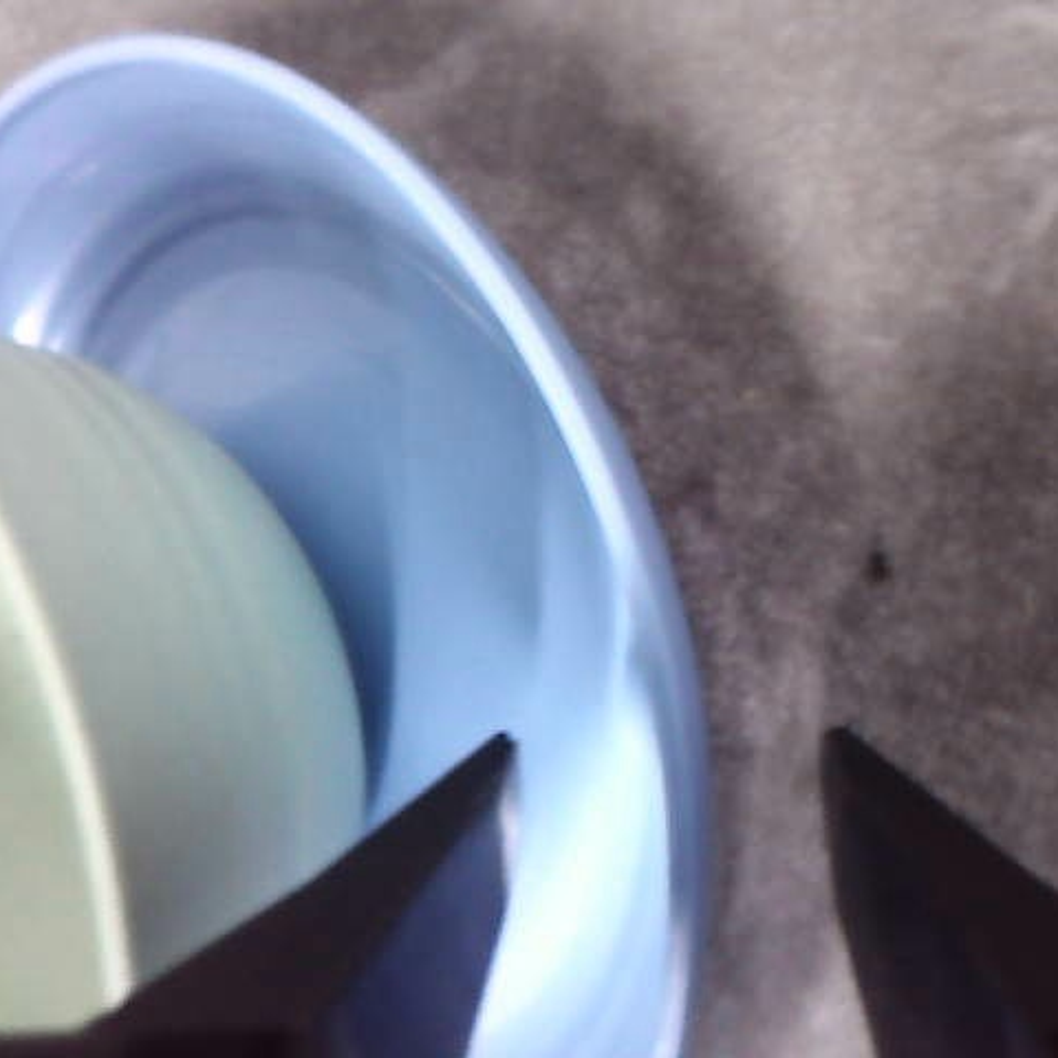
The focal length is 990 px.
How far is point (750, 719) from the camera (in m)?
0.13
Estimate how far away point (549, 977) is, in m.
0.14
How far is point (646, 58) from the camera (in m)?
0.12
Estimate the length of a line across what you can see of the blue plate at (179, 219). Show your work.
True size ≈ 15.4 cm
Edges: (64, 57), (700, 947)
Apparent size = √((700 − 64)² + (947 − 57)²) = 1094 px
